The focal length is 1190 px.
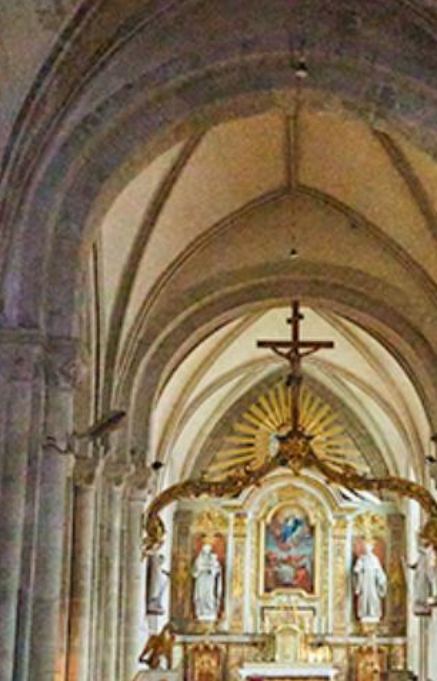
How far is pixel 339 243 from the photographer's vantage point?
19.7 metres

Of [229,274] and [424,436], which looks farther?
[424,436]

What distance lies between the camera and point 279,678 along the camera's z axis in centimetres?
2514

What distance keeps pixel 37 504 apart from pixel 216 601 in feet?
62.2

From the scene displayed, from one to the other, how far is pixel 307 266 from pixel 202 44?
707cm

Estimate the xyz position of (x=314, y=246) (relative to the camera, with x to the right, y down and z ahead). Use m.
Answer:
(1.61, -1.57, 19.82)

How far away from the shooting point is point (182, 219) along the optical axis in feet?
59.8

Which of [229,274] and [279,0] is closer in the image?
[279,0]

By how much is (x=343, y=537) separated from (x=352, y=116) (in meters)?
19.2

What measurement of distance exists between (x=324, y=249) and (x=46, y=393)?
8087mm

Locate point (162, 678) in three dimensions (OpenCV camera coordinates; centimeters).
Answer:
(-91, 547, 1933)

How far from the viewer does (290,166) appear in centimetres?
1828

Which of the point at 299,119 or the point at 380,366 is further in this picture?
the point at 380,366

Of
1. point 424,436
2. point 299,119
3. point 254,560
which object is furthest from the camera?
point 254,560

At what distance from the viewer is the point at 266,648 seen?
30.0 meters

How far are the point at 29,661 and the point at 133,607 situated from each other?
796 centimetres

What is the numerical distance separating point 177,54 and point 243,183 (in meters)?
5.15

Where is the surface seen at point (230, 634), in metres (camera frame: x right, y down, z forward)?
(0.32, 7.55, 30.58)

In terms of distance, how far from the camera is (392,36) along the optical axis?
13.5 meters

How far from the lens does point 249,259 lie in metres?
19.9

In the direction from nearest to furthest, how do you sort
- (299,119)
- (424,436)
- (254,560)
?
(299,119) < (424,436) < (254,560)

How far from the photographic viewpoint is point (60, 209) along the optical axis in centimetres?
1310

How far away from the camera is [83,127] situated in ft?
43.1
